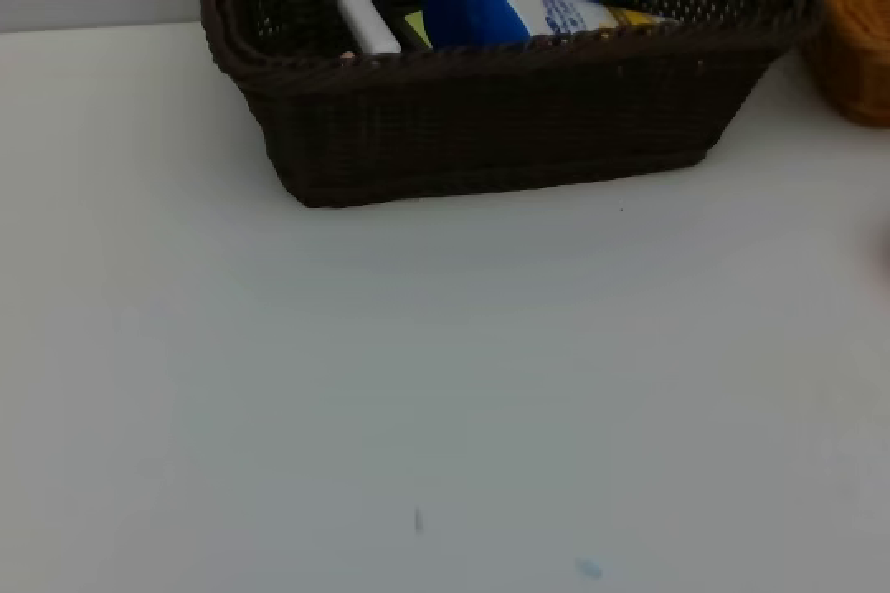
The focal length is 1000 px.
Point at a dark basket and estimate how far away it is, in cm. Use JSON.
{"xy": [494, 124], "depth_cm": 50.6}
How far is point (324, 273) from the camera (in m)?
0.519
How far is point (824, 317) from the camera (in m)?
0.506
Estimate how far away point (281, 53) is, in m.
0.609
